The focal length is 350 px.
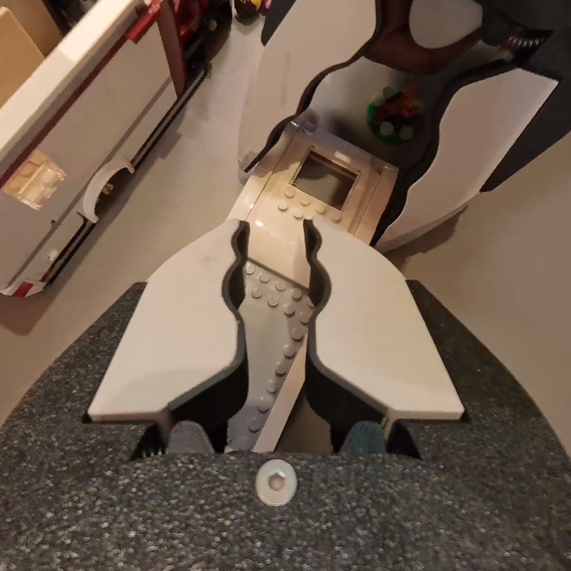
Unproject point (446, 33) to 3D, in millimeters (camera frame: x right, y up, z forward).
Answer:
(60, 95, 120)

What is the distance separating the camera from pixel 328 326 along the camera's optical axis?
0.08 meters

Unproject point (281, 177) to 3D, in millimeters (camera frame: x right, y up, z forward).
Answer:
(-2, 54, 163)

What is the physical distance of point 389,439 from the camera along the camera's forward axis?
0.227ft

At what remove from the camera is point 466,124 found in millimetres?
116

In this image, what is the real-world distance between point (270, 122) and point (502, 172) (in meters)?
0.09

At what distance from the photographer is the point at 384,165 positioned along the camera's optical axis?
0.17m

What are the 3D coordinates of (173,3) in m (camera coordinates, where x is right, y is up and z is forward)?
(-0.045, 0.113, 0.124)

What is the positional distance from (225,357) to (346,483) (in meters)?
0.03

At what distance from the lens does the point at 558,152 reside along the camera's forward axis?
198 mm

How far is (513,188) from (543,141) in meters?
0.09

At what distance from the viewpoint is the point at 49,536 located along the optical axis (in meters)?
0.05

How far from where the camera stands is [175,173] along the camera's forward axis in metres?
0.17

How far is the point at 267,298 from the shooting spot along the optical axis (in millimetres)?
165

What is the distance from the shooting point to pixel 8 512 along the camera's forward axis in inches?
2.10
